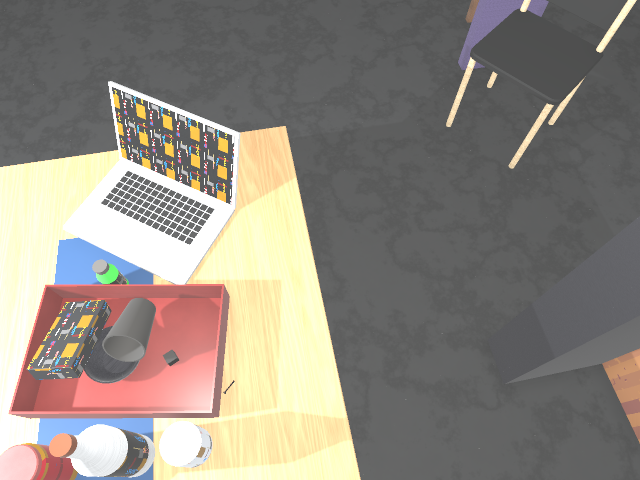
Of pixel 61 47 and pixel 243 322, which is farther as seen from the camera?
pixel 61 47

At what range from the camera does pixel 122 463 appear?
76.1cm

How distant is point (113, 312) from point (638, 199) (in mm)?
2317

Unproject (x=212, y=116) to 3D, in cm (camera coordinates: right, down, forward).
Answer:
(-55.8, -64.2, 240.1)

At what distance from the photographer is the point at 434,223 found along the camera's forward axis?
2.121 metres

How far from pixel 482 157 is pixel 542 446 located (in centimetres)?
131.4

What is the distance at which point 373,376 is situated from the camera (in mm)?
1801

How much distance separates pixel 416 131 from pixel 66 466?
2047 mm

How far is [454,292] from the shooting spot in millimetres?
1966

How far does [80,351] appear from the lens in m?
0.892

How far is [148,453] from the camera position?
34.15 inches

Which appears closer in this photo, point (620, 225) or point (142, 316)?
point (142, 316)

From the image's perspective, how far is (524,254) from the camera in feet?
6.736

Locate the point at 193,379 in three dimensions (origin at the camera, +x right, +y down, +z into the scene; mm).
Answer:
(-265, 292, 967)

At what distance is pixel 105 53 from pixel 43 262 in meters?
1.956

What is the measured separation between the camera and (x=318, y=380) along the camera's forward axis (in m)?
0.973

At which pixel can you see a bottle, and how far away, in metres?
(105, 451), 0.713 metres

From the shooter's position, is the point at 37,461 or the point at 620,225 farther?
the point at 620,225
